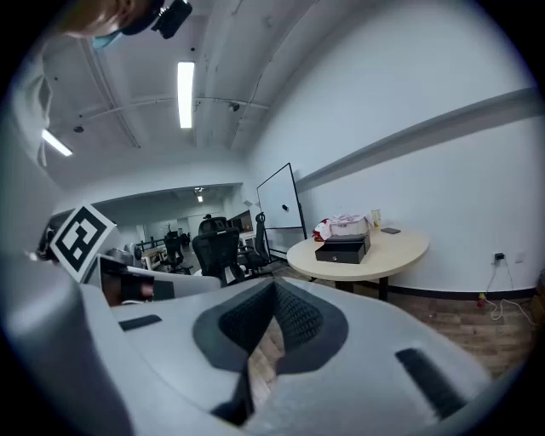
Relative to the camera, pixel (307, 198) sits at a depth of 1.9 m.
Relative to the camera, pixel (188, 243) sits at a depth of 4.1 m.
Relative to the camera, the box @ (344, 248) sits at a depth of 0.7 m.
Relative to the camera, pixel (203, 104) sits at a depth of 1.7 m.
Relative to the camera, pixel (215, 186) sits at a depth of 3.2 m.
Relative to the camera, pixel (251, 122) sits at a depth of 2.3 m.
